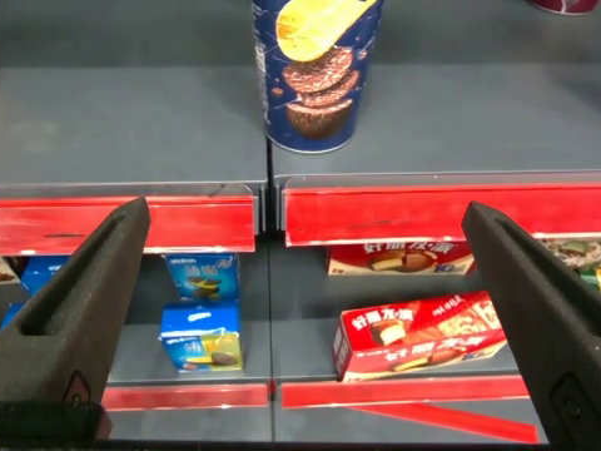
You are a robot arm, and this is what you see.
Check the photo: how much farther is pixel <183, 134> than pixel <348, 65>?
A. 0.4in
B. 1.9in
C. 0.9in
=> B.
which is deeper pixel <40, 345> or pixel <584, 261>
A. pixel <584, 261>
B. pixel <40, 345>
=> A.
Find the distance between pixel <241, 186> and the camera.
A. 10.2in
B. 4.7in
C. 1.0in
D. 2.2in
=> A.
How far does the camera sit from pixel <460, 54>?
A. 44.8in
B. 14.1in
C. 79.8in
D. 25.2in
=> B.
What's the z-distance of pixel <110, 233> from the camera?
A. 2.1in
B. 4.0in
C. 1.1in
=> B.
